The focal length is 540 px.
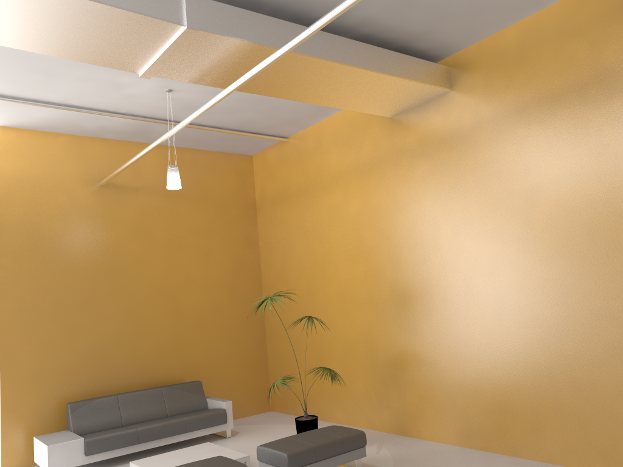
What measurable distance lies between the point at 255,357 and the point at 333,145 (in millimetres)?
3830

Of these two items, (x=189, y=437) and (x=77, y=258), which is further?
(x=77, y=258)

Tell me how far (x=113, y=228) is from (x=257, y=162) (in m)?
2.82

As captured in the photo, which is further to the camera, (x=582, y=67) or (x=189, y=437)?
(x=189, y=437)

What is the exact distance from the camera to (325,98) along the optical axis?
6.15 metres

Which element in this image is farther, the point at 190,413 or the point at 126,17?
the point at 190,413

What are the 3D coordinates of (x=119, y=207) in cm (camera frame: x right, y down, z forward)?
(-289, -40, 813)

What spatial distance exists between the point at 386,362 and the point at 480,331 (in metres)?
1.56

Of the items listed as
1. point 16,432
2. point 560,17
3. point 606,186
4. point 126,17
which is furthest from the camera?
point 16,432

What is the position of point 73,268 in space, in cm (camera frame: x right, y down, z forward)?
(-335, 49, 760)

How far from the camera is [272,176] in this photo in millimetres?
9245

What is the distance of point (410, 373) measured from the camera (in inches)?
267

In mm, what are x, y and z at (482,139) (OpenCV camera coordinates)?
(1897, -1041, 5975)

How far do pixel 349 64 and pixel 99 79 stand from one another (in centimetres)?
292

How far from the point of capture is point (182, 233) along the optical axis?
28.5ft

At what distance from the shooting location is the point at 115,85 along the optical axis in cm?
634

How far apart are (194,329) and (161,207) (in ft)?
6.57

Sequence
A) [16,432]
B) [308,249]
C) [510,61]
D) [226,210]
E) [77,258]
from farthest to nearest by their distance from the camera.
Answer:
[226,210] → [308,249] → [77,258] → [16,432] → [510,61]

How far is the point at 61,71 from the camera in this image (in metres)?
5.87

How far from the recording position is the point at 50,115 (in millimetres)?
7074

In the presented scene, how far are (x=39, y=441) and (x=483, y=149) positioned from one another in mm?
6235

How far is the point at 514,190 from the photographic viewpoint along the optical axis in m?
5.67

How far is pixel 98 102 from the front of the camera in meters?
6.80
